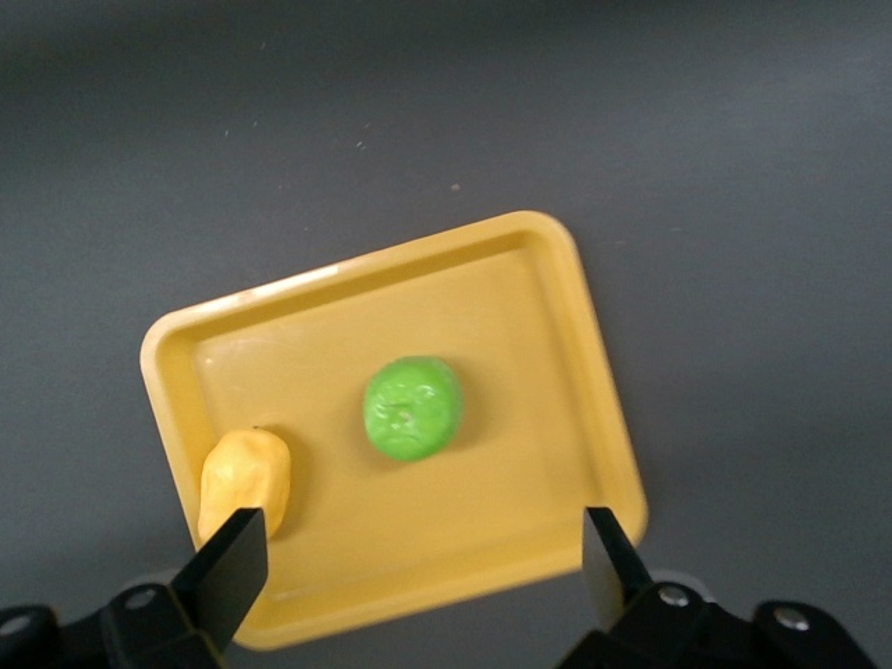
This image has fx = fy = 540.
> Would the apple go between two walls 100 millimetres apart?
yes
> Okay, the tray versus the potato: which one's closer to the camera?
the potato
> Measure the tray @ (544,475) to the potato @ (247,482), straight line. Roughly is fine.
218 millimetres
